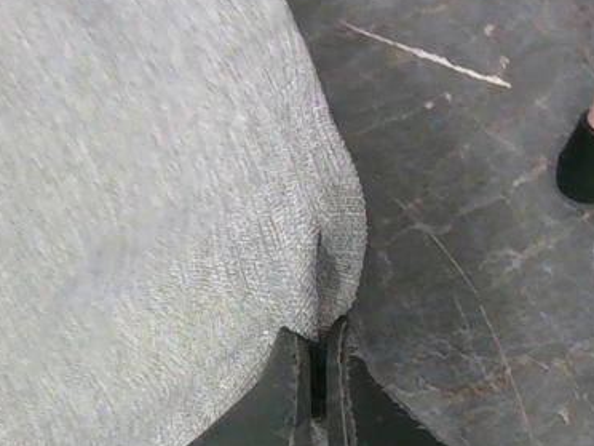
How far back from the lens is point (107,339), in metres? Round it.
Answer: 0.25m
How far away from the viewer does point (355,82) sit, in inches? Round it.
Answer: 10in
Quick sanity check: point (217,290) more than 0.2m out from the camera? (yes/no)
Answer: yes
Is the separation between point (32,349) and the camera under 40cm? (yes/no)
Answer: yes
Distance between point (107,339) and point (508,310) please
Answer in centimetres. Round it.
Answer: 14cm
